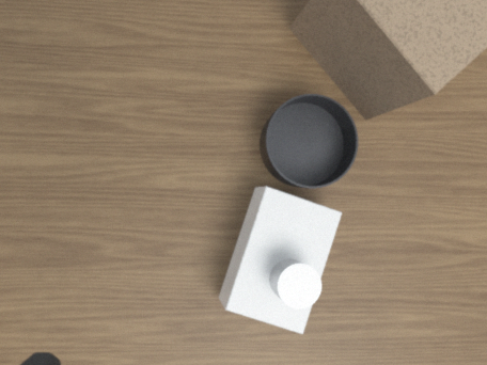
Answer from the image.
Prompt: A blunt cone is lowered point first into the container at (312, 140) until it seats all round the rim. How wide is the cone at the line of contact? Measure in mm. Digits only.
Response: 48

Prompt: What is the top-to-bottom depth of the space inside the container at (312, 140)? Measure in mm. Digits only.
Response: 18

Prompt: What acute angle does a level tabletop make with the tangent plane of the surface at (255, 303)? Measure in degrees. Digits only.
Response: 0

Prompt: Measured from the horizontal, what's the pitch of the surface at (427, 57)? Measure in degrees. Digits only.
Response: 0

